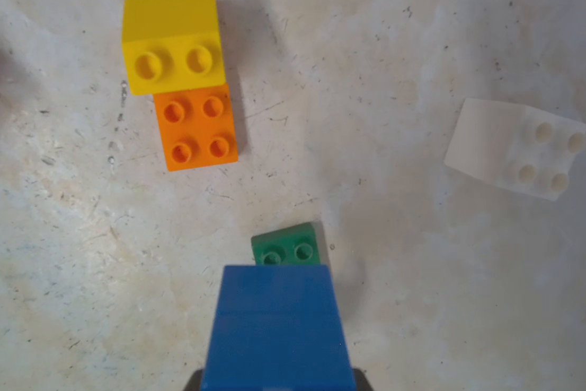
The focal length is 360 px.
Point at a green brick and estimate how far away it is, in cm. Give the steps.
Position in the image: (288, 246)
Endpoints: (253, 254), (317, 242)
Size in pixels = sqrt((317 - 253)^2 + (254 - 242)^2) = 65 px
Real size: about 3.1 cm
Depth = focal length * real size / size in pixels = 360 * 3.1 / 65 = 17.2 cm
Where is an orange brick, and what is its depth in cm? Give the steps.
Position in the image: (200, 133)
Endpoints: (161, 134), (233, 121)
Size in pixels = sqrt((233 - 161)^2 + (134 - 121)^2) = 73 px
Real size: about 3.0 cm
Depth = focal length * real size / size in pixels = 360 * 3.0 / 73 = 14.8 cm
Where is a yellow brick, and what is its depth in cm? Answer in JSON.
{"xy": [170, 40], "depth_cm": 11.4}
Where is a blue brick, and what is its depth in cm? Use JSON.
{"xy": [277, 332], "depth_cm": 8.5}
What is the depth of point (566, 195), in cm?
19.6
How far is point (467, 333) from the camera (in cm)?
21.5
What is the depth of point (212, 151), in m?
0.15
